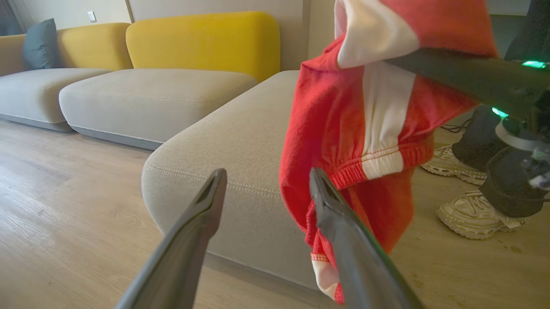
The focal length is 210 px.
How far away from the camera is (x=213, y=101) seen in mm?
873

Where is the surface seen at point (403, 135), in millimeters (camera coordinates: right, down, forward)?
(75, -7, 121)

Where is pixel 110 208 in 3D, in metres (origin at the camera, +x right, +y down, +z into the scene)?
(-0.629, 0.235, 0.800)

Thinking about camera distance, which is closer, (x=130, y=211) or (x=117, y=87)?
(x=130, y=211)

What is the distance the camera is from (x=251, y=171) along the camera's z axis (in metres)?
0.416

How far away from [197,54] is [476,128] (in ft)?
4.680

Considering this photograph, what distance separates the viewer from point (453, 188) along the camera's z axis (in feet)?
2.788

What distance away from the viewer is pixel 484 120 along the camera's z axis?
0.735 metres

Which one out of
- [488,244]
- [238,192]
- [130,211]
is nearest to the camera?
[238,192]

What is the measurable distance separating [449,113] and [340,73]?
0.205 feet

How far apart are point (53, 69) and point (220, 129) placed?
189.2cm

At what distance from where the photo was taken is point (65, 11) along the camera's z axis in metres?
1.896

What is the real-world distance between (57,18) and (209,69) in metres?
2.041

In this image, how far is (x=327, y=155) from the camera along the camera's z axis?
142 millimetres

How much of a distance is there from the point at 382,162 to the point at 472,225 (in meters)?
0.792

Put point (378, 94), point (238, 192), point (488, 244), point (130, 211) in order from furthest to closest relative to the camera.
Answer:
point (130, 211)
point (488, 244)
point (238, 192)
point (378, 94)

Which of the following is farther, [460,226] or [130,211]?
[130,211]

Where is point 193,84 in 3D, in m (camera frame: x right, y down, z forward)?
(-0.385, -0.308, 1.011)

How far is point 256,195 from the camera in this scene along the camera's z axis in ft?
1.294

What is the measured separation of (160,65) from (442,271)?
5.803ft

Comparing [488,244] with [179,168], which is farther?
[488,244]

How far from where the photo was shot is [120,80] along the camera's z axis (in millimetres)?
1117

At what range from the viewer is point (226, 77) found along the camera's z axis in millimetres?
1117
